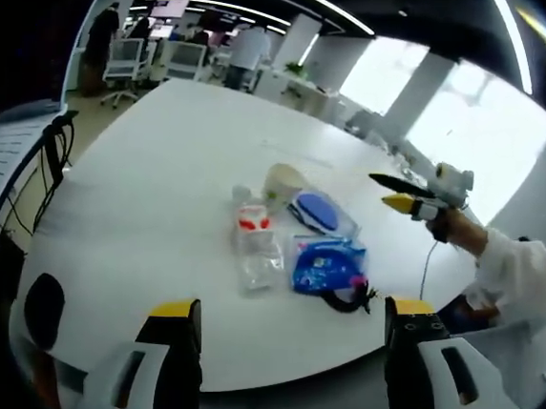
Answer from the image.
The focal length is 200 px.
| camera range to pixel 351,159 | 861 millimetres. |
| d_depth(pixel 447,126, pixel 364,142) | 435 millimetres. |
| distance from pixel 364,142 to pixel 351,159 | 581 millimetres. |
